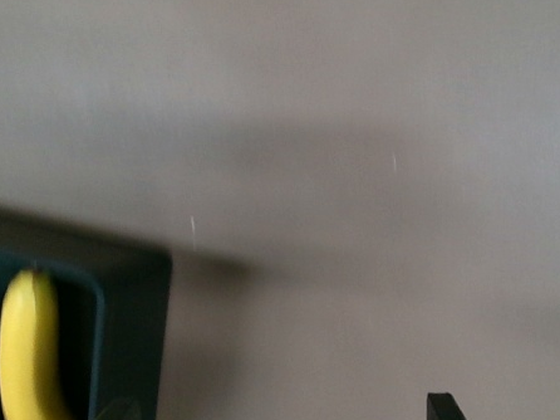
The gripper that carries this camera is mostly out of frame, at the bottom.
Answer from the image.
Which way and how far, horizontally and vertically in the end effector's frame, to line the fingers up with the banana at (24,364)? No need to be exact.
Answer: It's 21 cm left and 7 cm down in the gripper's frame.
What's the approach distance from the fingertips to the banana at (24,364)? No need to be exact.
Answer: 19 cm from the fingertips.
